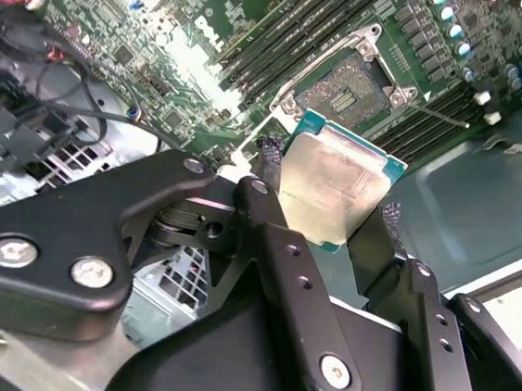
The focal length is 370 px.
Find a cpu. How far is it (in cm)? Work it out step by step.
Pixel: (338, 181)
Endpoints: (282, 158), (371, 210)
Size in pixels = sqrt((371 - 282)^2 + (210 - 158)^2) = 103 px
Physical size ≈ 4.1 cm
Depth = focal length * physical size / size in pixels = 370 * 4.1 / 103 = 14.7 cm
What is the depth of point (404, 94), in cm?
28.8
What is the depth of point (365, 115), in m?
0.298
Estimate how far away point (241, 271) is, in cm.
9.1
